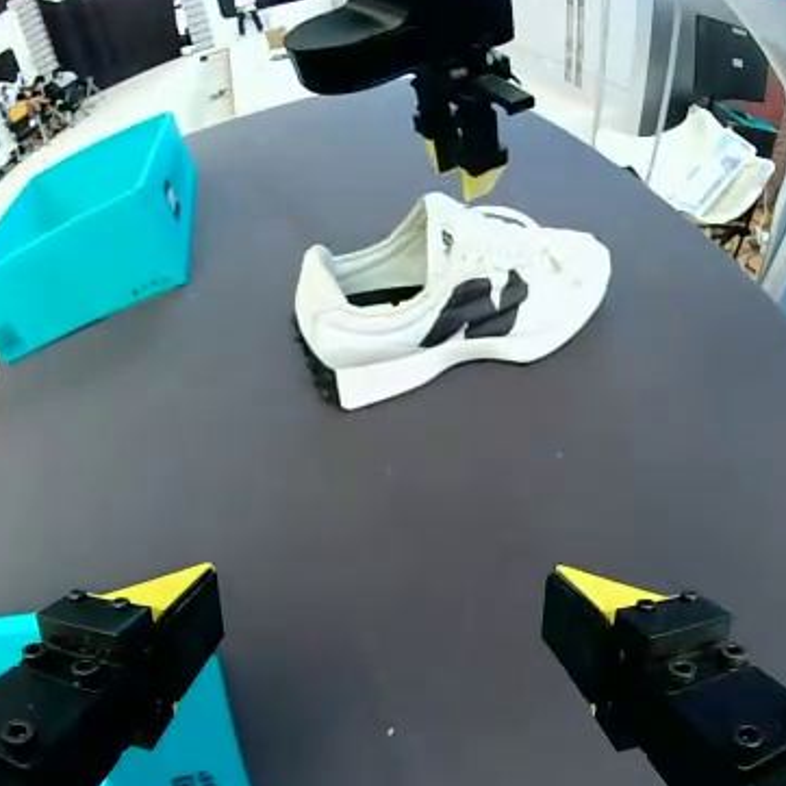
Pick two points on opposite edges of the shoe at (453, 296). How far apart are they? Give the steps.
Real span ≈ 13.7 cm
Opposite edges: (426, 193), (471, 361)
Span in the image = √((471 − 426)² + (361 − 193)²) = 174 px
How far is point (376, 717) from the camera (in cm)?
23.1
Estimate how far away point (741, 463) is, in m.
0.294
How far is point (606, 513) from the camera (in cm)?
29.2
